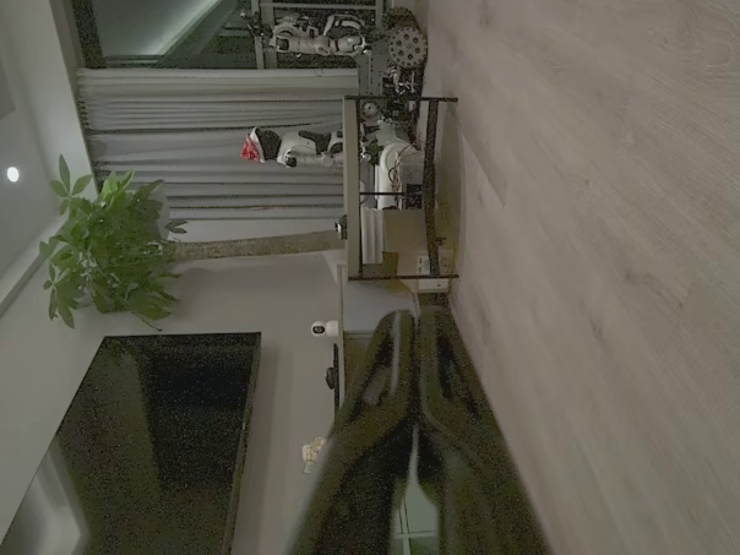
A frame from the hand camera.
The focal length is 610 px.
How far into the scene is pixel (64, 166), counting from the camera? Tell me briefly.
3.99 metres, roughly.
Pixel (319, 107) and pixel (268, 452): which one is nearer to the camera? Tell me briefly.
Pixel (268, 452) is in front.
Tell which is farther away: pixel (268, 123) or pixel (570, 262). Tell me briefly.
It's pixel (268, 123).
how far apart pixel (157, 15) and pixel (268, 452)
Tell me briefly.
Around 2.87 metres.
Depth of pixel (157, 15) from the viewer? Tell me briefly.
Pixel (157, 15) sits about 3.86 metres away.
